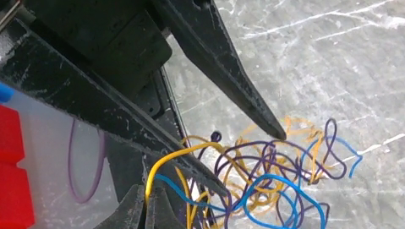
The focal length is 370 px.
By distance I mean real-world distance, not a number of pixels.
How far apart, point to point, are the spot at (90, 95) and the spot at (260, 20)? The distance is about 379 mm.
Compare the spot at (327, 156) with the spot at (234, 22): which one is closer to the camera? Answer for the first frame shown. The nearer one is the spot at (327, 156).
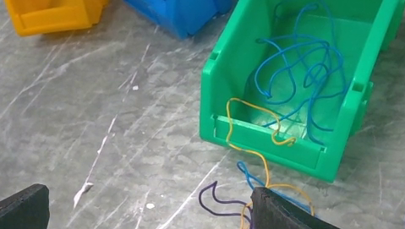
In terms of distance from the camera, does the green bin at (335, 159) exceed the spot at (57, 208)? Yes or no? No
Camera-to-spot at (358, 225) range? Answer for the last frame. Maybe 300 mm.
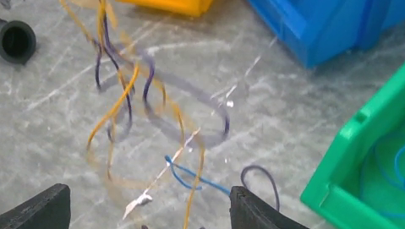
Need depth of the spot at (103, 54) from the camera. Estimated at 445 mm.
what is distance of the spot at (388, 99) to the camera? 256 mm, roughly.
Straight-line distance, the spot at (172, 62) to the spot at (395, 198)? My estimate is 250 mm.
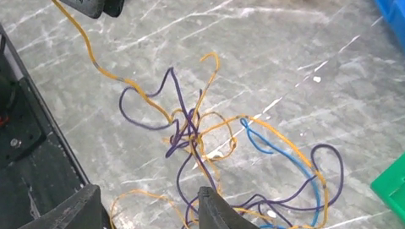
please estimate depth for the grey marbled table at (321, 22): The depth is 411 mm.
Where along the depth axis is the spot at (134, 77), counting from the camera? That's 448 mm.
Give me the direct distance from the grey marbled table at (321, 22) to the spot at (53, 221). roughly 377 mm
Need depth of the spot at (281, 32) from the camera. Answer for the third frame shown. The spot at (281, 32) sits about 354 mm away.
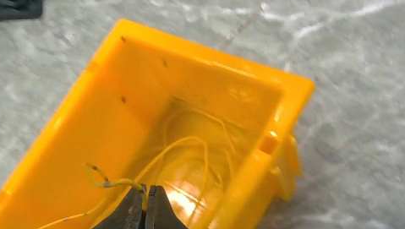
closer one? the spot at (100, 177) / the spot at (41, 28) Pretty sure it's the spot at (100, 177).
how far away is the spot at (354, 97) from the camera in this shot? 239 mm from the camera.
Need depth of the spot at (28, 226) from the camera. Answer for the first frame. It's 544 mm away.
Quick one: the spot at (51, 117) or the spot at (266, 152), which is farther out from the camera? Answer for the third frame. Looks like the spot at (51, 117).
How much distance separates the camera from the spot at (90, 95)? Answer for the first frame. Its depth is about 146 mm.
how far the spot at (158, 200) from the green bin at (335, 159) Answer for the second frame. My estimate is 167 mm.
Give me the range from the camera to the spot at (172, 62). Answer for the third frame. Close to 415 mm.
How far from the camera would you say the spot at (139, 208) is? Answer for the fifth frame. That's 109 mm.
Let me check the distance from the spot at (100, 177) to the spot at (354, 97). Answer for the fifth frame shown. Close to 169 mm.
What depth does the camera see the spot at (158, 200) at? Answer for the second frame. Close to 355 mm.
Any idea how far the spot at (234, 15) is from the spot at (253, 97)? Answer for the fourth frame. Close to 111 mm.
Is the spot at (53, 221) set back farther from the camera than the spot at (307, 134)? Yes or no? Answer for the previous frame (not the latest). No
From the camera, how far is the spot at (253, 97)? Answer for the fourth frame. Maybe 394 mm.
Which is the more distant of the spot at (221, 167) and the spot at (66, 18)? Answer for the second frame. The spot at (66, 18) is more distant.
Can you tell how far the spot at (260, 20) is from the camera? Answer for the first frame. It's about 489 mm away.
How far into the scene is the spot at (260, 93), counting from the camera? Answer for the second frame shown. Around 374 mm.
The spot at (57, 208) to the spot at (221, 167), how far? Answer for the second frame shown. 187 mm
